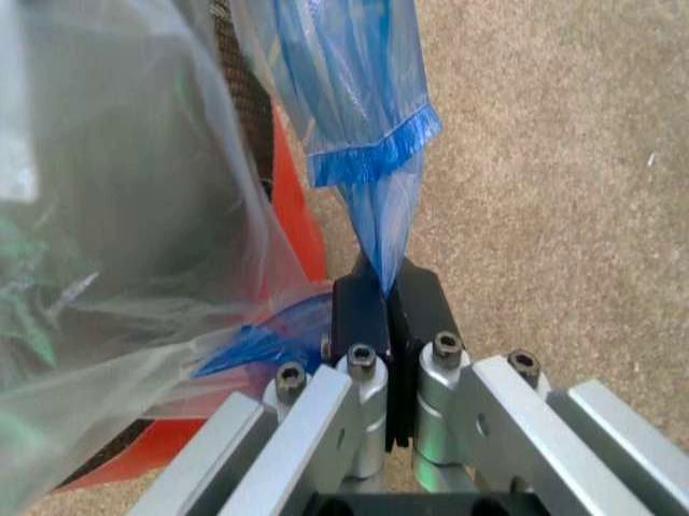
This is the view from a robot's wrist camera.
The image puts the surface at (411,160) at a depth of 11.3 centimetres.
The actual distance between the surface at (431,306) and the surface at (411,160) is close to 3.6 centimetres.
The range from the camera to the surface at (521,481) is 6.6 centimetres.
